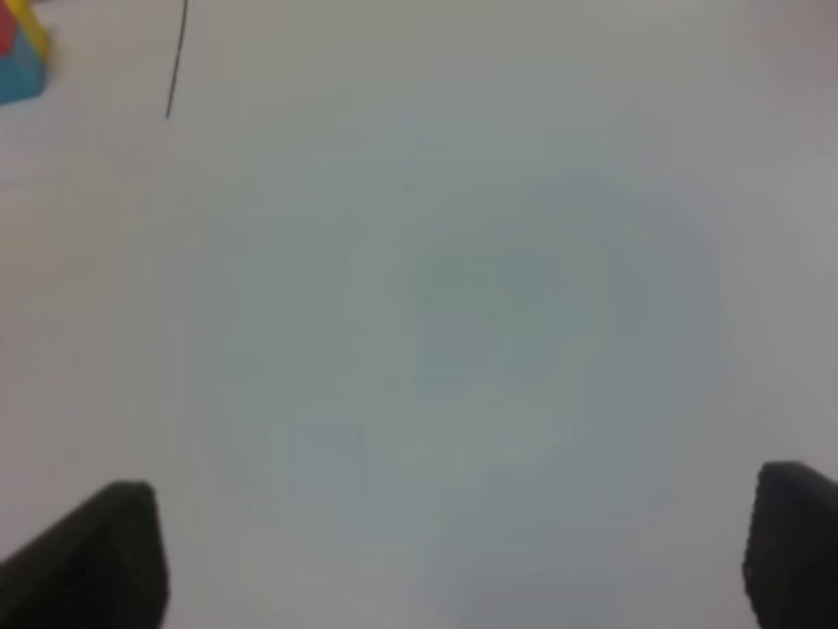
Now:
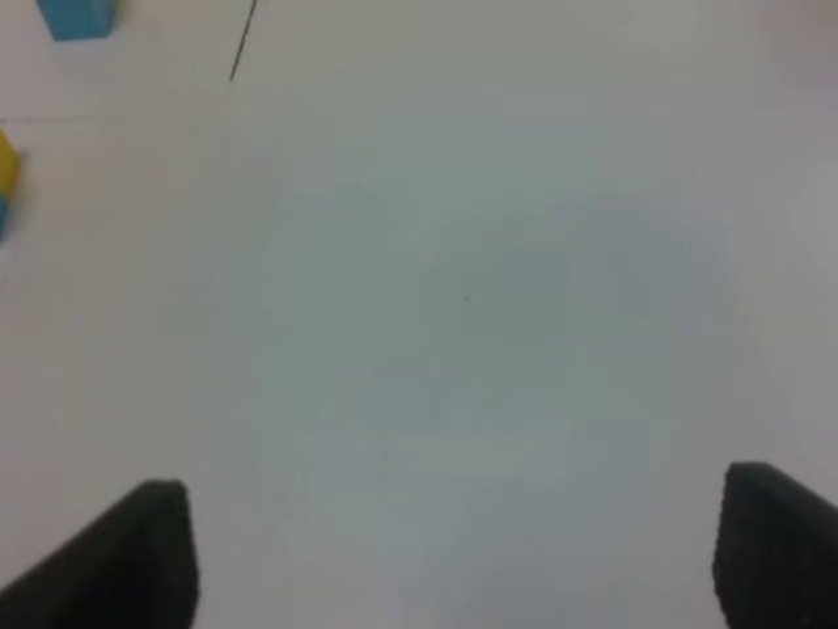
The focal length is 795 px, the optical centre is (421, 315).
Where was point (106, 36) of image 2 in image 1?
[38, 95]
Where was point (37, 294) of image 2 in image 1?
[3, 362]
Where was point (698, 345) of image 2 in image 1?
[663, 306]
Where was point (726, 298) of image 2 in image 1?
[684, 255]
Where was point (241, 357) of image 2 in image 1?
[214, 392]
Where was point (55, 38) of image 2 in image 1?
out of view
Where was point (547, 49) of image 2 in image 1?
[476, 36]
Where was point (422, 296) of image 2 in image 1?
[385, 303]
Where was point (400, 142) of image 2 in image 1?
[343, 152]
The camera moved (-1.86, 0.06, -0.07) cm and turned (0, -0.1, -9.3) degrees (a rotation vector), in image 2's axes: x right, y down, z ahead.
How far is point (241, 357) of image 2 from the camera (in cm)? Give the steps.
Match in image 1: (214, 392)
Lens distortion: small
With the camera's turn undone = (214, 392) rotated by (0, 0.1, 9.3) degrees = (206, 358)
Shift in x = 206 - 241 = -35 px
Pixels from centre = 206 - 421 = -215 px
Depth = (focal length × move right - pixels from centre × move ahead) / shift = (795 × (-1.86) - (-215) × (-0.07)) / (-35) = (-1478.7 - 15.05) / (-35) = -1493.75 / (-35) = 42.7 cm
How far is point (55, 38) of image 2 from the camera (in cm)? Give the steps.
Match in image 1: out of view, so can't triangulate
Depth by eye ≈ 60.8 cm
